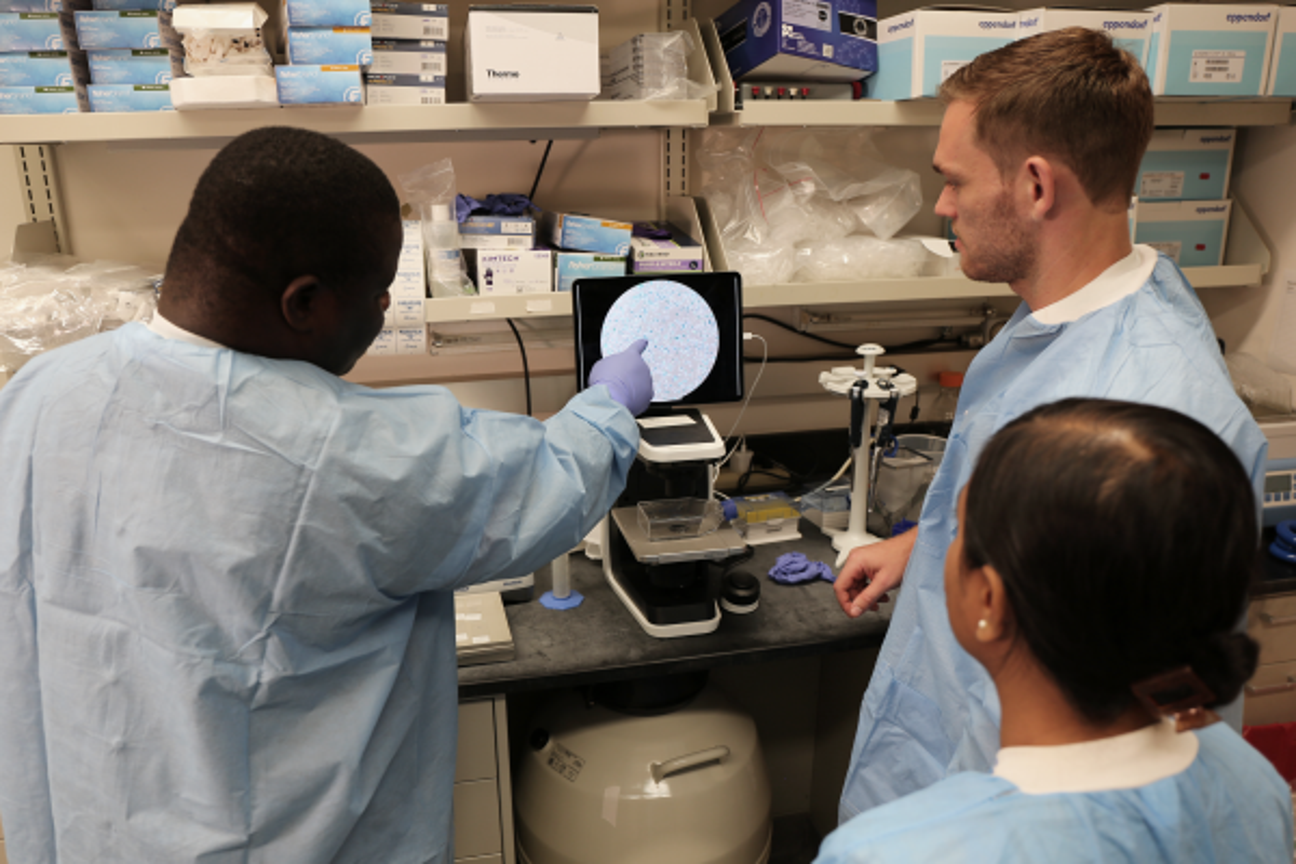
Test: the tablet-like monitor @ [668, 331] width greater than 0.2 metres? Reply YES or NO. YES
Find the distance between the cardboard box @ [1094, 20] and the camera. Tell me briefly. 1.84 metres from the camera.
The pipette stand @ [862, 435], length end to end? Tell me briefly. My estimate is 0.35 metres.
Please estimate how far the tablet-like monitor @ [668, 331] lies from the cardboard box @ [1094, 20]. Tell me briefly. Best guess: 0.83 metres.
